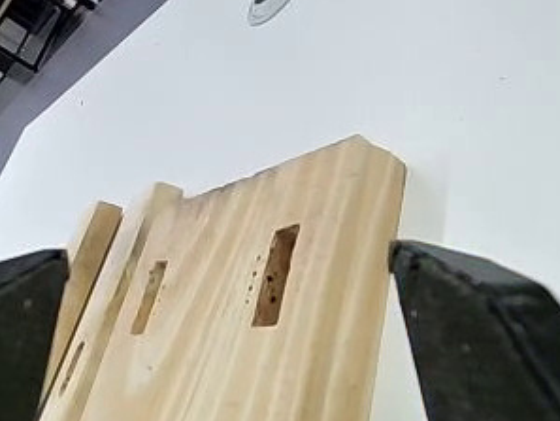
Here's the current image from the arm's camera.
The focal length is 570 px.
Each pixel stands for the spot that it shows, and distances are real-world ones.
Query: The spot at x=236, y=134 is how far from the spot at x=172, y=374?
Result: around 6.1 in
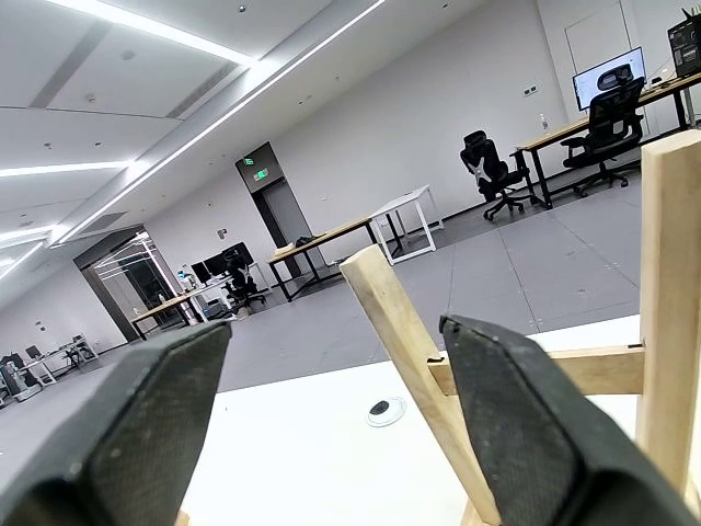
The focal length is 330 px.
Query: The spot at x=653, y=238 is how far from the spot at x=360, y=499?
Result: around 12.0 in
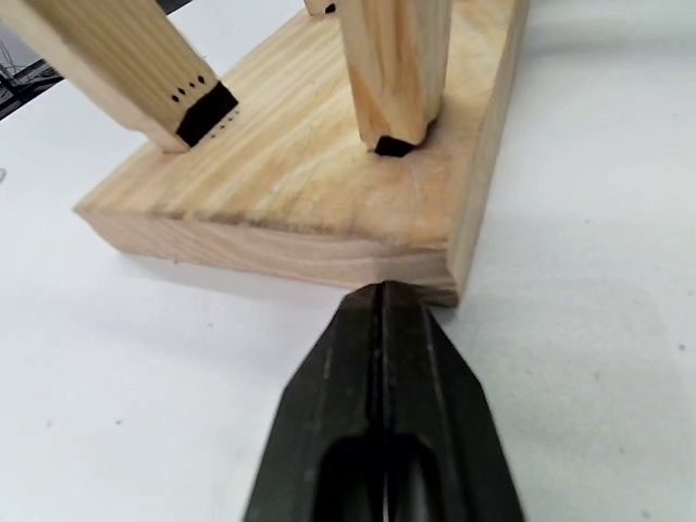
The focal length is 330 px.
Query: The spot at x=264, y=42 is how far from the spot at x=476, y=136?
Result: around 7.1 in
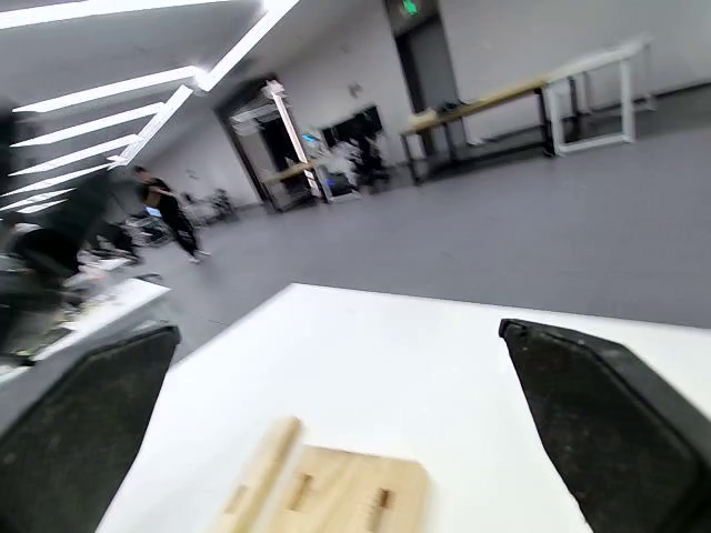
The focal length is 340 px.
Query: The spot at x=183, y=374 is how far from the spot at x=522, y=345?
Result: around 26.5 in
